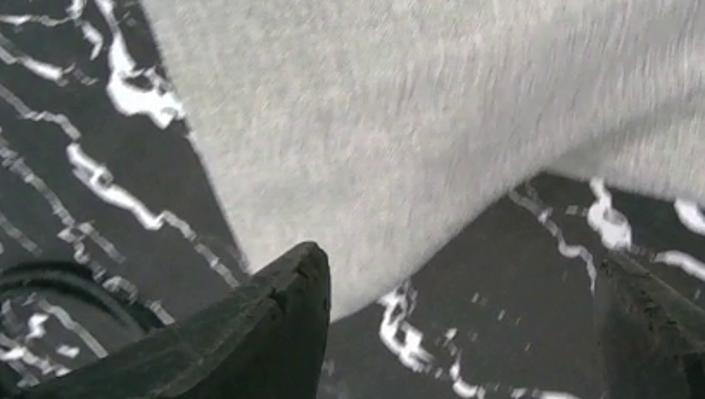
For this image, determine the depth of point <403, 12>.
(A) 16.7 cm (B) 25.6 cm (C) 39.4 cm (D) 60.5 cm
B
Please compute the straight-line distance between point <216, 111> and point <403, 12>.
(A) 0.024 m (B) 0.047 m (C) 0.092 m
C
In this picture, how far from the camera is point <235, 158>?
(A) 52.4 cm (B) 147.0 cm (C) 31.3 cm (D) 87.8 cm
C
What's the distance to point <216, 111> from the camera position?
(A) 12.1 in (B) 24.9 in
A
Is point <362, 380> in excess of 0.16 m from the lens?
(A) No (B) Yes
B
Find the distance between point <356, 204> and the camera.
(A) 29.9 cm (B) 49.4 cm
A
